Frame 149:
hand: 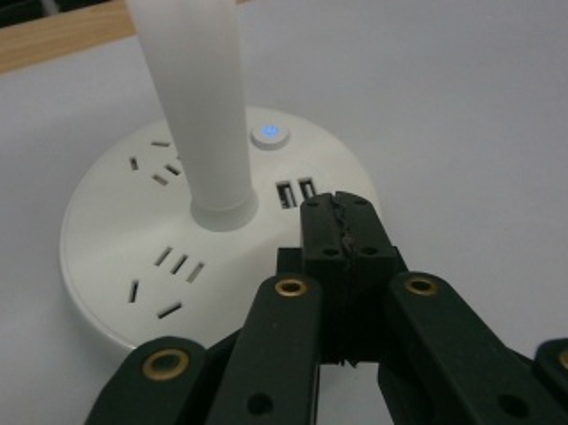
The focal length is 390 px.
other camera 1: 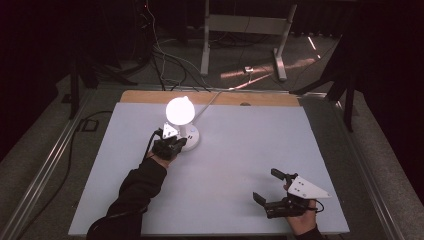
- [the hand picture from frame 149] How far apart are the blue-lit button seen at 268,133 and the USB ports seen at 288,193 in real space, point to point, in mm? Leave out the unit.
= 31
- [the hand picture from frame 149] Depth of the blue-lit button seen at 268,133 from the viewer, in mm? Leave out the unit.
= 162
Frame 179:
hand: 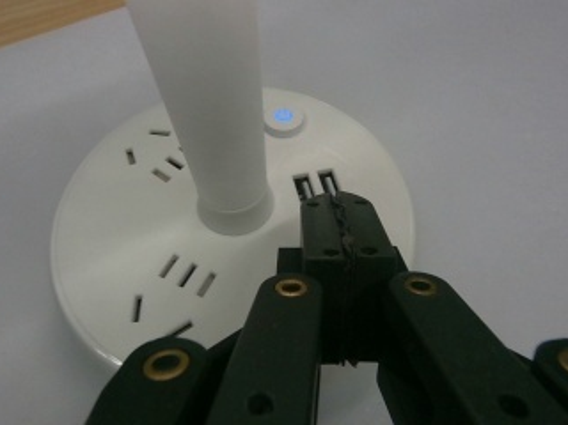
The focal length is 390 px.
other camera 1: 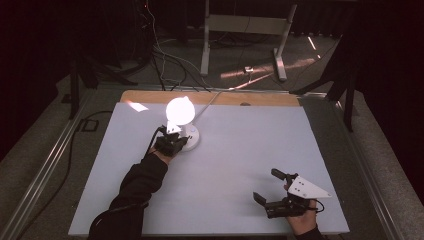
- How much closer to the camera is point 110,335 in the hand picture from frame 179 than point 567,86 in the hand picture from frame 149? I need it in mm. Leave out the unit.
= 131
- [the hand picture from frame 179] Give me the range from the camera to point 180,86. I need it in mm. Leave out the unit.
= 75
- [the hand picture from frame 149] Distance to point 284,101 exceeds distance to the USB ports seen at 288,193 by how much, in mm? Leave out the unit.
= 76
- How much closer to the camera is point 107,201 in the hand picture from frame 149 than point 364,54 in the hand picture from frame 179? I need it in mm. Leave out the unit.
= 69
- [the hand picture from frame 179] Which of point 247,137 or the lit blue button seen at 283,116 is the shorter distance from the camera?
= point 247,137
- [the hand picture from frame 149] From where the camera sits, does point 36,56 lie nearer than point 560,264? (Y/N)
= N
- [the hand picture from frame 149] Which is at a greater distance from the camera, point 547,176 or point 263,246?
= point 547,176
